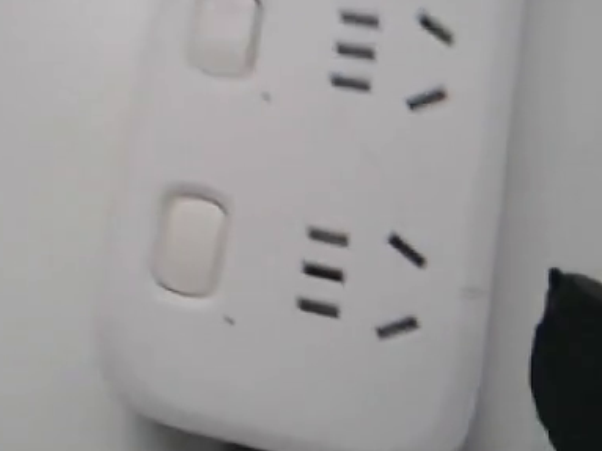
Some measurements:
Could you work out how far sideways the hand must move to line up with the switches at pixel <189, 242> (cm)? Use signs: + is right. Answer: -0.9
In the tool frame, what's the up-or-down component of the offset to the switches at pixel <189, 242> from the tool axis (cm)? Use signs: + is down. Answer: -0.4
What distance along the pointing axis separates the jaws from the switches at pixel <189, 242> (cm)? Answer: 3.2
